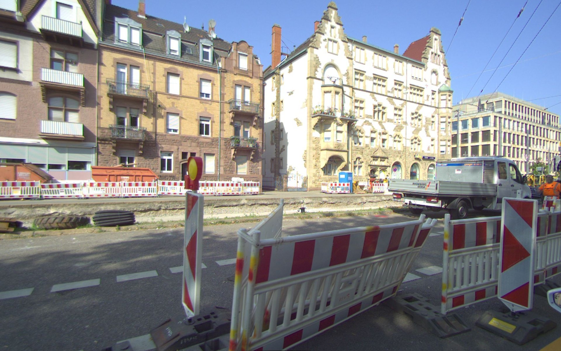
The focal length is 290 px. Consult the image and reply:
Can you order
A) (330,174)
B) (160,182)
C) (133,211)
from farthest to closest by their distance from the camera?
(330,174) → (160,182) → (133,211)

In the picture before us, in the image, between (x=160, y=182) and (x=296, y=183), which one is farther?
(x=296, y=183)

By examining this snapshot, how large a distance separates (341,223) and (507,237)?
5410 mm

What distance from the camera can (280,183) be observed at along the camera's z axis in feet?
106

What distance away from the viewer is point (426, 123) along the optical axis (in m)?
45.2

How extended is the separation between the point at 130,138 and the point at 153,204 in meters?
11.6

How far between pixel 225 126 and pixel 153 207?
15.2 m

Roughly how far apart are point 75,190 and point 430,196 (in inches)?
880

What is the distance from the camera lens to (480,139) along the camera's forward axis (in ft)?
261

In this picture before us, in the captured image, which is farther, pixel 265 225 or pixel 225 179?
pixel 225 179

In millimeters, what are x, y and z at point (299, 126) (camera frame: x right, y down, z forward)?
(2077, -5872, 34456)

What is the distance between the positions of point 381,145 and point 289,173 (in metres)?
14.1

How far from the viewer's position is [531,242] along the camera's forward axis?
2.74m

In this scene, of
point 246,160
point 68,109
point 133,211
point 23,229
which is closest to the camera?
point 23,229

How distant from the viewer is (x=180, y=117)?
2623 centimetres

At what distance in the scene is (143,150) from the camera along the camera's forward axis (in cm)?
2470

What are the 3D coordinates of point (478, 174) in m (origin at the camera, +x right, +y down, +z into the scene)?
(7.17, -0.10, 10.52)

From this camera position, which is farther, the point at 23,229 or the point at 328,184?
the point at 328,184

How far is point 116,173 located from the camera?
19898 millimetres

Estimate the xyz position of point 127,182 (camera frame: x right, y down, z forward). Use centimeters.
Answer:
(-1048, 30, 1946)

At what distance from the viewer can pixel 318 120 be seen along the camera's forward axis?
33912 millimetres

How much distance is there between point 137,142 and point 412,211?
853 inches

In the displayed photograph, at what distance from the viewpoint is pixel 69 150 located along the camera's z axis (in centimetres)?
2207
